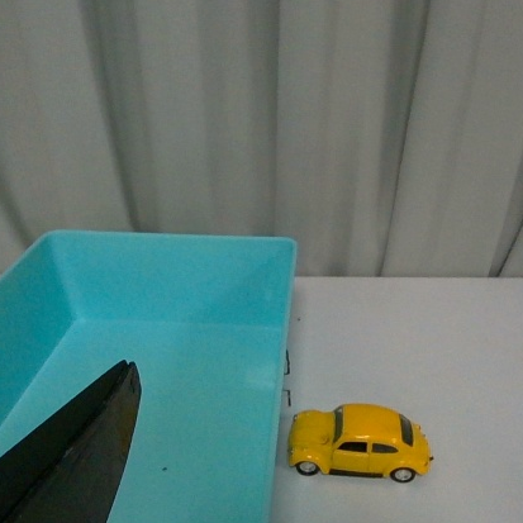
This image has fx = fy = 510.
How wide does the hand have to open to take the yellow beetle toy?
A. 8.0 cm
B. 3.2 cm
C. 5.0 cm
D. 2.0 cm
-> C.
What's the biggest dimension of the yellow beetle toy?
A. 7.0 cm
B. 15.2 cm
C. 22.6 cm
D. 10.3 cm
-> D.
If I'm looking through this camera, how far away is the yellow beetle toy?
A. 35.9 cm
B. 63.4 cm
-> A.
